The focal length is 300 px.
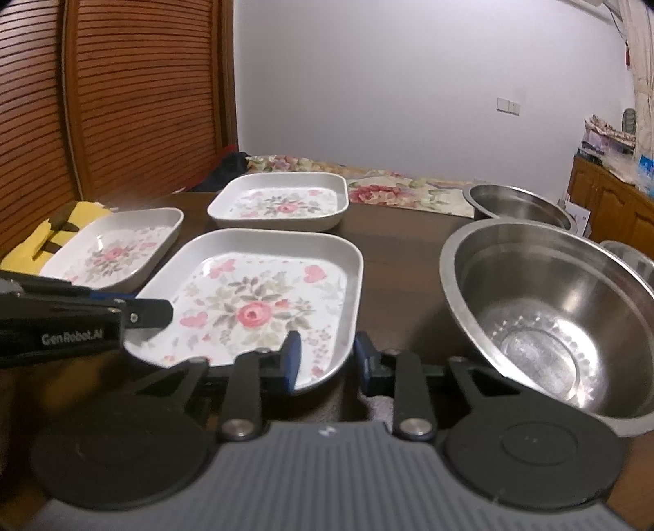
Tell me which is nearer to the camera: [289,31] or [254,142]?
[289,31]

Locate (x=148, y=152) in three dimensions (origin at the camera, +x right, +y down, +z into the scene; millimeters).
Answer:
(-575, -370, 780)

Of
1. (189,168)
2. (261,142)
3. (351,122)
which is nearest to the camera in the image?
(189,168)

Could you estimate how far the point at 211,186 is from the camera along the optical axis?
3.210 ft

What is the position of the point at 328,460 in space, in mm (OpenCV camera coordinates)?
(0, 37, 50)

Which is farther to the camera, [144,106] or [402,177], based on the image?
[402,177]

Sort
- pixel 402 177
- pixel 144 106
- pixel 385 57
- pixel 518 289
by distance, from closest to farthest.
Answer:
1. pixel 518 289
2. pixel 144 106
3. pixel 402 177
4. pixel 385 57

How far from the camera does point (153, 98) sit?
0.72m

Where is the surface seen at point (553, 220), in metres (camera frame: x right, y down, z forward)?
(0.259, -0.056, 0.275)

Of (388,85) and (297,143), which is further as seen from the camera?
(297,143)

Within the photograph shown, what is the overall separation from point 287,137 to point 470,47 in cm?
145.5

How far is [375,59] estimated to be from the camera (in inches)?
62.55

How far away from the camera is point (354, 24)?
1.47m

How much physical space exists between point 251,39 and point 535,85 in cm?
200.3

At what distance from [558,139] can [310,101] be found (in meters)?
1.78

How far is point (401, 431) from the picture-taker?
57 millimetres

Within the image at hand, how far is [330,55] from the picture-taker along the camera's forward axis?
1.64 metres

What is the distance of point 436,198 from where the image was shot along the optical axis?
1076 millimetres

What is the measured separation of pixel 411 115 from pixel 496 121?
589mm

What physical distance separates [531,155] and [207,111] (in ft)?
6.49

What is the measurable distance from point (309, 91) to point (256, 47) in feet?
1.81

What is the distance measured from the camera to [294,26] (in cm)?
155.7

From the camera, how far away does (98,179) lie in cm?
61.3
